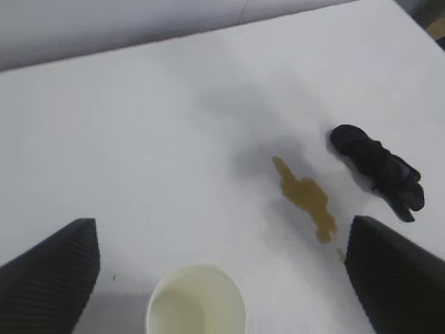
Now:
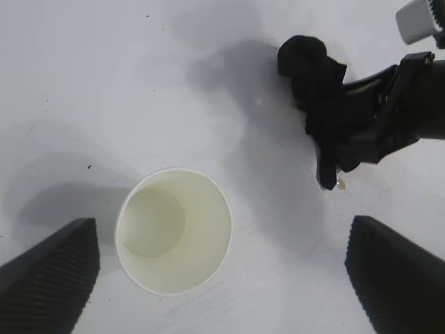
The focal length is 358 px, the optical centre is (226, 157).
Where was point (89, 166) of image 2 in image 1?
[113, 280]
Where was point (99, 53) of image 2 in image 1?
[114, 183]
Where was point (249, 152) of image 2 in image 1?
[252, 244]
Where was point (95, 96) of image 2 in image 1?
[114, 217]
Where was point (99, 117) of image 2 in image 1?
[118, 235]
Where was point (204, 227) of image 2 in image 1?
[223, 318]
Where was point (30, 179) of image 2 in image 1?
hidden
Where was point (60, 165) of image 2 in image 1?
hidden
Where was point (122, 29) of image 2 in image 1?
[130, 161]
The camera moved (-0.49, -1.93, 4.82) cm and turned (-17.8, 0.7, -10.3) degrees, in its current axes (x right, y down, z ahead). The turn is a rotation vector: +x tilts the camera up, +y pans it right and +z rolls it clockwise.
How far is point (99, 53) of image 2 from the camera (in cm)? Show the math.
In image 1: (114, 183)
Lens distortion: small
Corrected for the turn = (114, 183) rotated by (17.8, -0.7, 10.3) degrees = (112, 48)
Disparity in x = 112 − 99 = 13 px
Pixels from centre = 112 − 226 = -114 px
Depth = (focal length × move right − pixels from centre × move ahead) / disparity = (358 × (-0.49) − (-114) × 4.82) / 13 = (-175.42 − (-549.48)) / 13 = 374.06 / 13 = 28.8 cm
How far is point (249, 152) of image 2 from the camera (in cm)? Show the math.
In image 1: (252, 244)
Lens distortion: small
Corrected for the turn = (252, 244) rotated by (17.8, -0.7, 10.3) degrees = (241, 134)
Disparity in y = 134 − 152 = -18 px
Pixels from centre = 134 − 157 = -23 px
Depth = (focal length × move down − pixels from centre × move ahead) / disparity = (358 × (-1.93) − (-23) × 4.82) / (-18) = (-690.94 − (-110.86)) / (-18) = -580.08 / (-18) = 32.2 cm
